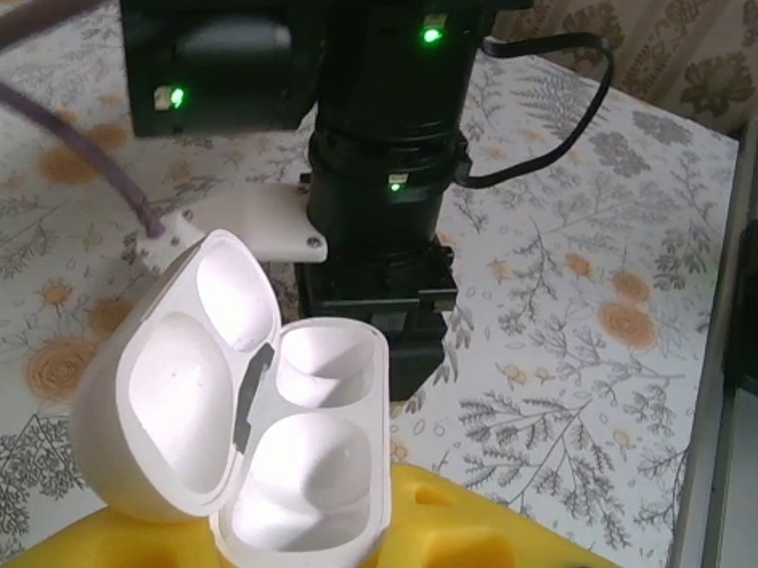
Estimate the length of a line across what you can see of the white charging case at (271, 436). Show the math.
True span ≈ 3.8 cm
Opposite edges: (116, 334), (389, 514)
Apparent span = √((389 − 116)² + (514 − 334)²) = 327 px
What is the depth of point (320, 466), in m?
0.084
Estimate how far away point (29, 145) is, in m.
0.449
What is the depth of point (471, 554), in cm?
7.0
